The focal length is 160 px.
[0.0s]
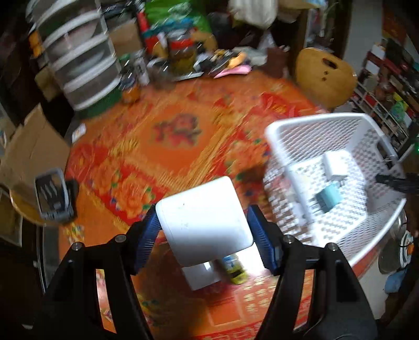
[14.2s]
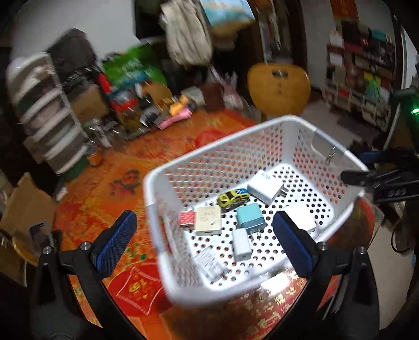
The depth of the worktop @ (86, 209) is 40 cm.
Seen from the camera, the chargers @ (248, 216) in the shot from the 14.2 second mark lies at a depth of 26 cm.
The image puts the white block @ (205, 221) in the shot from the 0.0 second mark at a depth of 10 cm.
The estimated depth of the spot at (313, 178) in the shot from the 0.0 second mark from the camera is 27 cm.
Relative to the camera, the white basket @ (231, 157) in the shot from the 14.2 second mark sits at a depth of 30 cm.
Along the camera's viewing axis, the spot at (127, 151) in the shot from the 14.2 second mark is 58 cm out.
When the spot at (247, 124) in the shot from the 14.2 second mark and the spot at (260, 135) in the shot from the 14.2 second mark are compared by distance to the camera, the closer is the spot at (260, 135) in the shot from the 14.2 second mark.
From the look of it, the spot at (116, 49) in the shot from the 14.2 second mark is 94 cm from the camera.
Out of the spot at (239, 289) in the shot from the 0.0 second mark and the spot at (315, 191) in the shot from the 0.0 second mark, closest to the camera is the spot at (239, 289) in the shot from the 0.0 second mark.
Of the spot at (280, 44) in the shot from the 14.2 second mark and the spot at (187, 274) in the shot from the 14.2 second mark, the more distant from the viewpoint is the spot at (280, 44) in the shot from the 14.2 second mark.
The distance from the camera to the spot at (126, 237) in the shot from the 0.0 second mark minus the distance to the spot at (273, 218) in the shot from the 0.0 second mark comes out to -18 cm.
